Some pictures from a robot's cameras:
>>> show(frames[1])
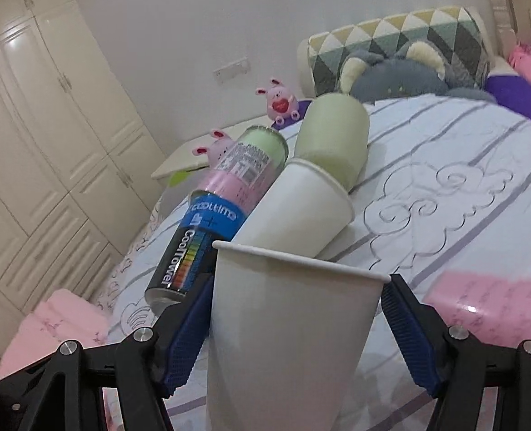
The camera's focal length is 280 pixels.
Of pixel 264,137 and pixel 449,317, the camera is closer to pixel 449,317.
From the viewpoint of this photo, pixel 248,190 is 11 inches away.
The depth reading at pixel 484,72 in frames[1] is 24 inches.
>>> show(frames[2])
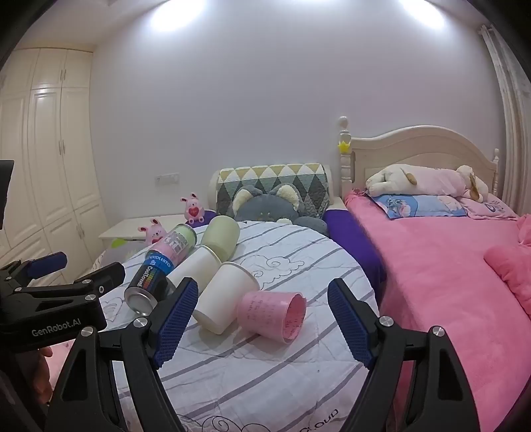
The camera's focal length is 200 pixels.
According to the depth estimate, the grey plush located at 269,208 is 40 inches from the camera.
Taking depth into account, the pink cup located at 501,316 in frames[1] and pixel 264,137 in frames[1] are 12 inches apart.
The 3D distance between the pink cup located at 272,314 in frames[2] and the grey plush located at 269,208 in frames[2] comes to 33 inches.
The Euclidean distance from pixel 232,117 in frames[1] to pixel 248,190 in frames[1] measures 53 inches.
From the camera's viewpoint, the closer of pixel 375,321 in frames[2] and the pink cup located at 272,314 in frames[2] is pixel 375,321 in frames[2].
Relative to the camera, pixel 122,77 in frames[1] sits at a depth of 63 inches.
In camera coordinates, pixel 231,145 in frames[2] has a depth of 49 inches.
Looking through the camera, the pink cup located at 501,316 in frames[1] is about 3 inches away.
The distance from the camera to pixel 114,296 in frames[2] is 12 inches.
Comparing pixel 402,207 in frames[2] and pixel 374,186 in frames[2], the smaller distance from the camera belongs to pixel 402,207 in frames[2].
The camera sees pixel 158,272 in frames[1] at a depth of 8 inches.
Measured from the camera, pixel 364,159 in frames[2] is 44 inches away.
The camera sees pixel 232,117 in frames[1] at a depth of 60 inches.
